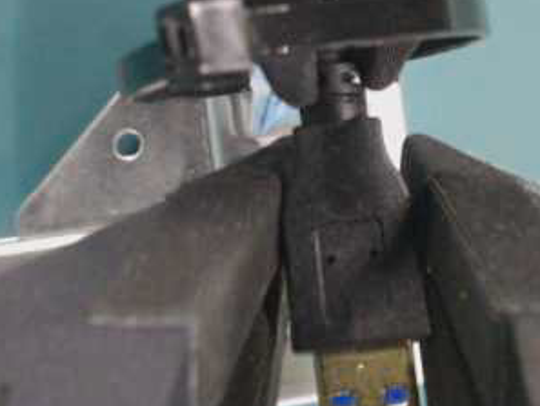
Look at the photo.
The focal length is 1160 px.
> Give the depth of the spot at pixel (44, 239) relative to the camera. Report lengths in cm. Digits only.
17.3
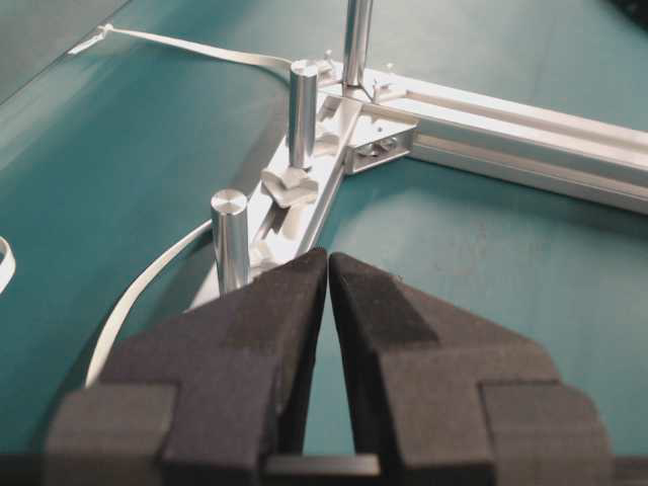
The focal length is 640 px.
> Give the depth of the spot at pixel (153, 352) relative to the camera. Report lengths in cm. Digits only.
9.2
